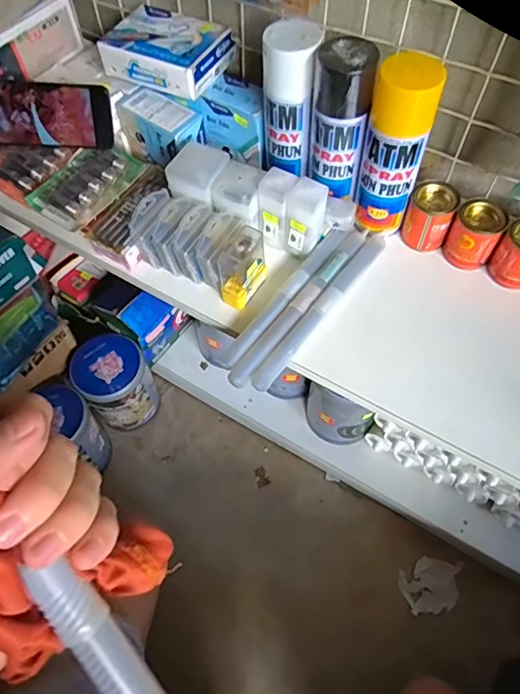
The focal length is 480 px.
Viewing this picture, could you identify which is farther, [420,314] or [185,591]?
[185,591]

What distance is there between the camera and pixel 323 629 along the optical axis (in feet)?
2.367

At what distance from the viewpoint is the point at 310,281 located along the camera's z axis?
0.581 meters

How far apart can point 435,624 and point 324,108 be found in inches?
28.52

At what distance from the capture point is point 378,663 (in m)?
0.699

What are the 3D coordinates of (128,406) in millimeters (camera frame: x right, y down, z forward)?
(-218, 99, 801)

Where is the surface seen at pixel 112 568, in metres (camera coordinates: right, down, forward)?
(-0.067, 0.100, 0.220)

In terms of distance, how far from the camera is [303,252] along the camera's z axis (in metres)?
0.604

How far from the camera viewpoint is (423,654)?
705 mm

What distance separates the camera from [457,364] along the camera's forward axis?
586 millimetres

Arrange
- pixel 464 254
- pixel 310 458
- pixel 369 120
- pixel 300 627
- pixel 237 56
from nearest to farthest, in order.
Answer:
1. pixel 369 120
2. pixel 464 254
3. pixel 237 56
4. pixel 300 627
5. pixel 310 458

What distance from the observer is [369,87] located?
0.498 meters

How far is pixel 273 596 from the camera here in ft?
2.397

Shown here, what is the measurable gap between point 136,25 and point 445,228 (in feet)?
1.557

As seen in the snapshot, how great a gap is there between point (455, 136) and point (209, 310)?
14.44 inches

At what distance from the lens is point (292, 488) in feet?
2.696

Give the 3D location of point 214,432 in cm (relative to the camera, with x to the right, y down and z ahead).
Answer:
(-8.4, 15.6, 88.8)

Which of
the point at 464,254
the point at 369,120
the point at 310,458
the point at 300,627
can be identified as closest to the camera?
the point at 369,120

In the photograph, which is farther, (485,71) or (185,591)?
(185,591)

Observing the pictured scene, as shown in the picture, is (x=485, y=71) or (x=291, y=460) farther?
(x=291, y=460)

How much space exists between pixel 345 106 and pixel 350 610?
0.691 metres

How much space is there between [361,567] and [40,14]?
0.904m

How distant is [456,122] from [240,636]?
0.741 meters
